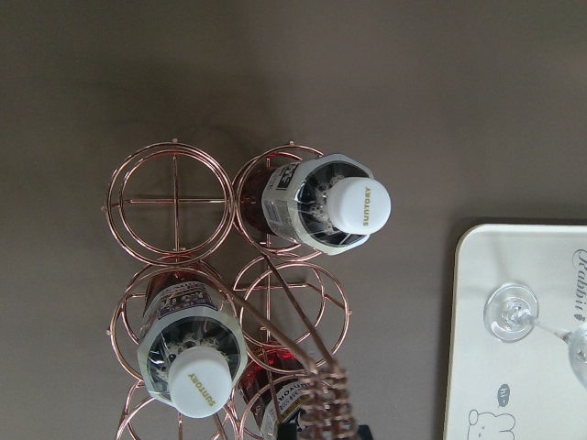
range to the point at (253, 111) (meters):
0.42
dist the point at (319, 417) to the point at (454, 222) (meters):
0.38
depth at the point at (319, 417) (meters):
0.13
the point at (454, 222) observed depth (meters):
0.47
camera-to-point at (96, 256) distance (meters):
0.40
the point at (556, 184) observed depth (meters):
0.49
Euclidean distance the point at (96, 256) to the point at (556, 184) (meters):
0.50
